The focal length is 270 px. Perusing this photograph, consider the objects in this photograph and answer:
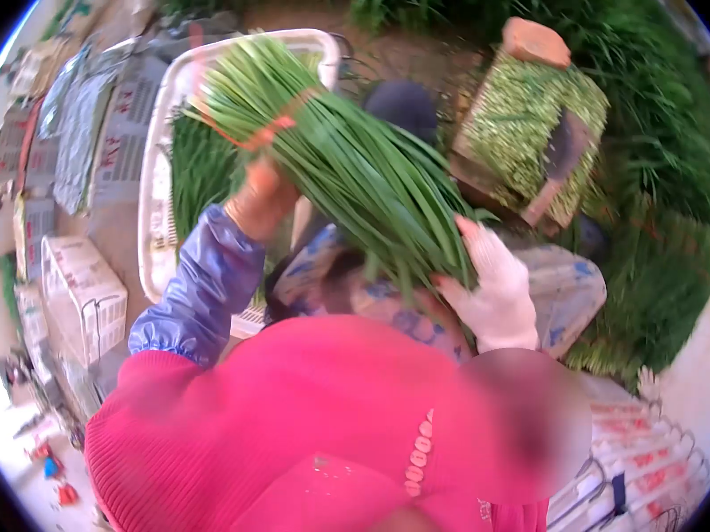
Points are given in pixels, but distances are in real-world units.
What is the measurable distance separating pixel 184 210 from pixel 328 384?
0.628 meters

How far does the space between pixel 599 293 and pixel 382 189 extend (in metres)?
0.420

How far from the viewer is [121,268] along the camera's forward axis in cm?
90.8

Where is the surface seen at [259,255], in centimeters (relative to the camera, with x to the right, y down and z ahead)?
(-11.1, -1.2, 30.4)

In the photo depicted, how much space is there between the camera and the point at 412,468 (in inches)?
5.49

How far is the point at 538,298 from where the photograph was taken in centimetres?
36.4

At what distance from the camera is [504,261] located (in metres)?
0.227

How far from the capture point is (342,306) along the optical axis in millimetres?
303

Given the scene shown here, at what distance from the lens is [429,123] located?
0.702 metres

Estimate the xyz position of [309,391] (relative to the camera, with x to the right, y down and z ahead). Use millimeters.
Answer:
(-32, 89, 177)

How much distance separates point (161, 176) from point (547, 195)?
915mm

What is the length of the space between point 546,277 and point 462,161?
11.63 inches

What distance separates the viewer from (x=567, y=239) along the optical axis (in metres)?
0.624

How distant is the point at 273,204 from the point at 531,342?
1.045 feet

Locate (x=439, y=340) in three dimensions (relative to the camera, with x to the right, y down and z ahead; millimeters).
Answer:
(90, 81, 275)

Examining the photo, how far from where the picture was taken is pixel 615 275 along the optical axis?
59.7 cm

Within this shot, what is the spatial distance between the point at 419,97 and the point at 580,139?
1.584 feet

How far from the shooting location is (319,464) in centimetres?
12.4
